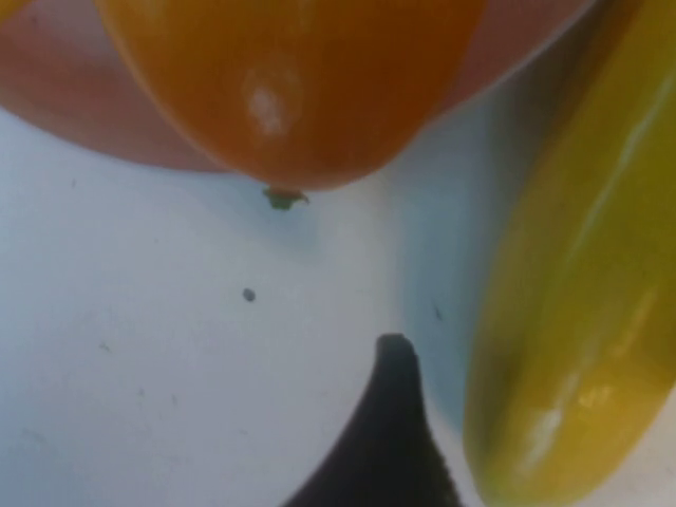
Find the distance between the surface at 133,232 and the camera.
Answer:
15.8 centimeters or so.
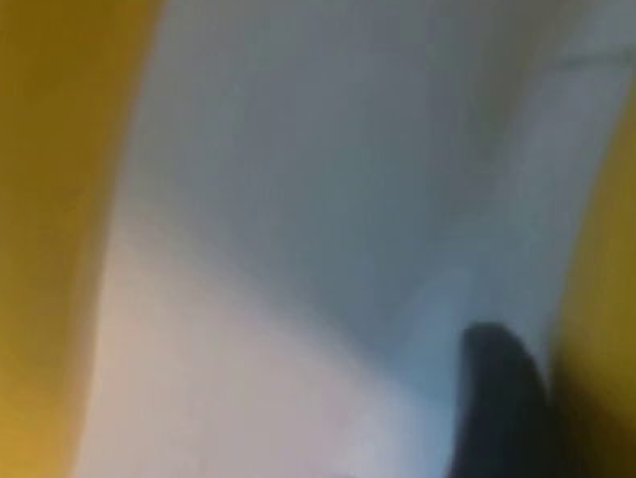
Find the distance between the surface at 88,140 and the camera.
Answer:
9.3 centimeters or so.
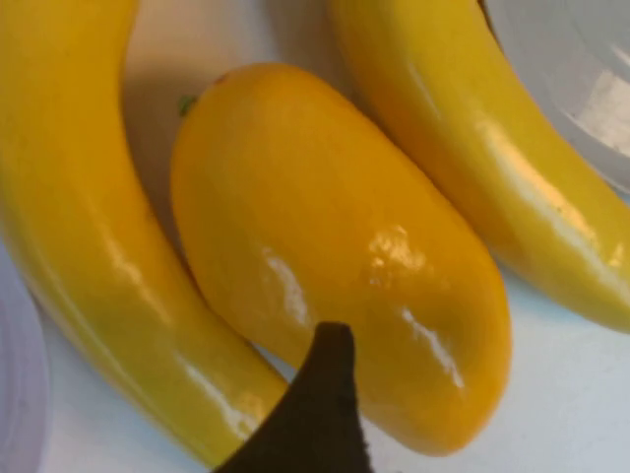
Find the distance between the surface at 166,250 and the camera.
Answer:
15.5 centimeters or so.
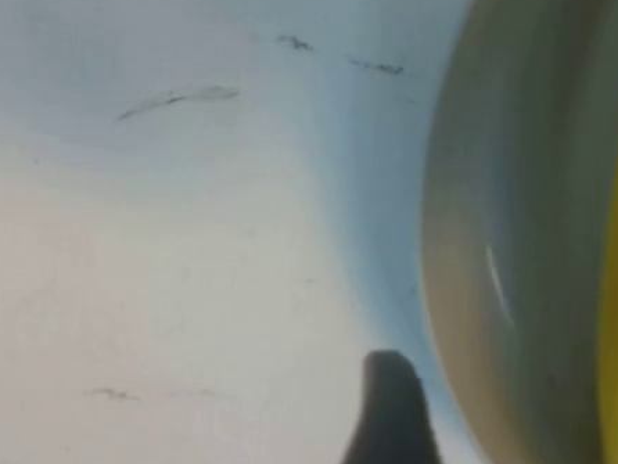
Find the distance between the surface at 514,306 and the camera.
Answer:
16.3 centimeters or so.
